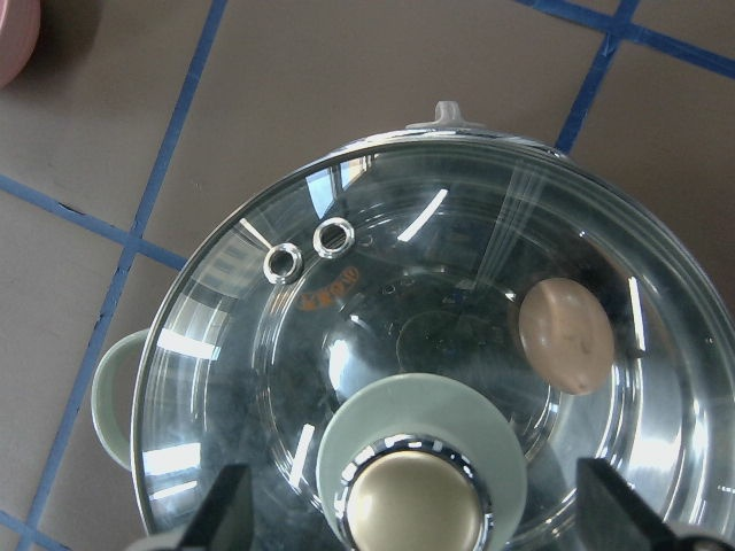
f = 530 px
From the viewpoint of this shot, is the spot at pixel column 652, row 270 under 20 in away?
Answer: Yep.
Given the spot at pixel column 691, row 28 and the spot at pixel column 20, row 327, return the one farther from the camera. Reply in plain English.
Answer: I think the spot at pixel column 20, row 327.
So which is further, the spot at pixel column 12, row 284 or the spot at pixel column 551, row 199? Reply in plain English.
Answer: Probably the spot at pixel column 12, row 284.
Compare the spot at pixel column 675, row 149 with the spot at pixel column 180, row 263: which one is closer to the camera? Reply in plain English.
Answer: The spot at pixel column 675, row 149 is nearer.
